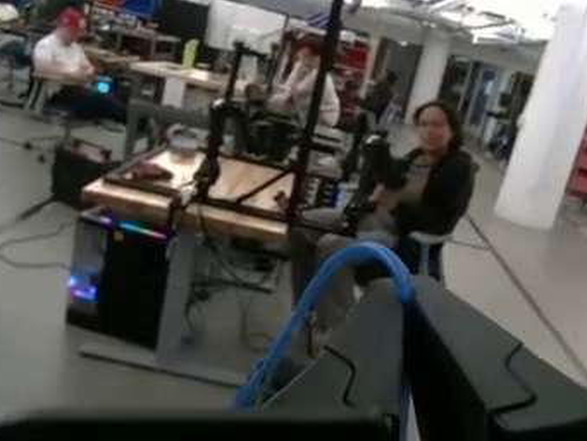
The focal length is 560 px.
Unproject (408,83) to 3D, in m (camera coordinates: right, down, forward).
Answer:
(1.167, -1.376, 5.475)

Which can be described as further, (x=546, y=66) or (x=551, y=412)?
(x=546, y=66)

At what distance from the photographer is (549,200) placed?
5.286m

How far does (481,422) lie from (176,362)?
8.460ft

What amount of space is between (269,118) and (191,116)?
118.9 centimetres

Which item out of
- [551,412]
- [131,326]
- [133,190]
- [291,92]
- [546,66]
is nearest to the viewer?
[551,412]

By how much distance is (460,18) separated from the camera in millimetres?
5314

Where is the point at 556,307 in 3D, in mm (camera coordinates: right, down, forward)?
(1969, 650, 3993)

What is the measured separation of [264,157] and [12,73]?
386.3 centimetres

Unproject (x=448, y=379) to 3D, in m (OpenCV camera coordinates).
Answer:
(0.021, 0.021, 0.073)

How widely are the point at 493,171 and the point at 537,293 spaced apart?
174.0cm

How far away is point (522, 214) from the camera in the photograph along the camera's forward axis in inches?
211.42

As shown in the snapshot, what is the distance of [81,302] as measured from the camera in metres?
2.647

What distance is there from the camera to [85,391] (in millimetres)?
2247

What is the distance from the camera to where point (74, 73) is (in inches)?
190.98

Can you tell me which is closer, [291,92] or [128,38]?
[291,92]

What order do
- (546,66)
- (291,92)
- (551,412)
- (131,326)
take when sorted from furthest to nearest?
(546,66)
(291,92)
(131,326)
(551,412)

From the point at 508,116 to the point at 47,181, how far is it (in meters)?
4.205

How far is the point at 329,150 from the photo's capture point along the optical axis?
333.7 cm

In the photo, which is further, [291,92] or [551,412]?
[291,92]

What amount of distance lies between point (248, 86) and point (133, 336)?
5.601 ft

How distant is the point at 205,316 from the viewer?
9.679 ft

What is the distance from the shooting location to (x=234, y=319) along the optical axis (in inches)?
116.70
